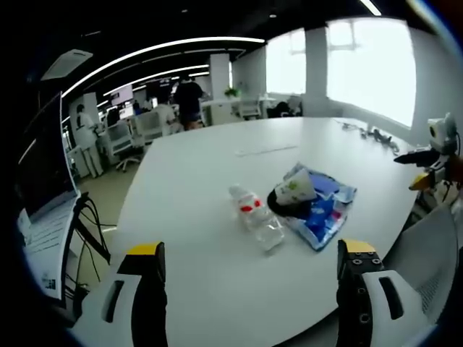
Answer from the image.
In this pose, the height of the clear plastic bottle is 57 millimetres.
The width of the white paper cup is 60 millimetres.
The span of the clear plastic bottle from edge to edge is 54 millimetres.
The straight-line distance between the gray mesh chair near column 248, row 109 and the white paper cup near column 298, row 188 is 3291 millimetres.
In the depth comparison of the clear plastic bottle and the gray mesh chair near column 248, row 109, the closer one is the clear plastic bottle.
